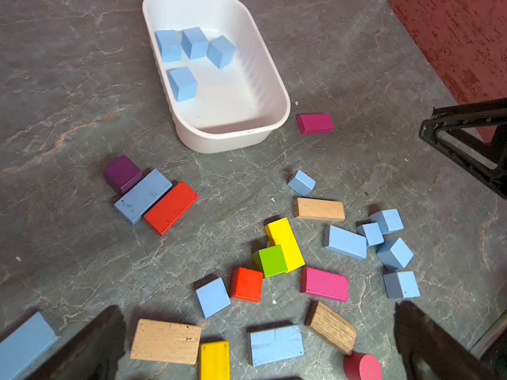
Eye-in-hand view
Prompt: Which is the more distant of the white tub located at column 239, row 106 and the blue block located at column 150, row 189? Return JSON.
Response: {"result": "white tub"}

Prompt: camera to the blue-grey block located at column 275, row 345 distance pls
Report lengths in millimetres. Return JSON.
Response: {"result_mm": 299}

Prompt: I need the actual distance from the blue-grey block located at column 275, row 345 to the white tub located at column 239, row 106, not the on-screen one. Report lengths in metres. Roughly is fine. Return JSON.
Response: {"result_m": 0.31}

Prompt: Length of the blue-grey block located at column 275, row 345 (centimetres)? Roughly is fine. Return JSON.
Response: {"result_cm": 6}

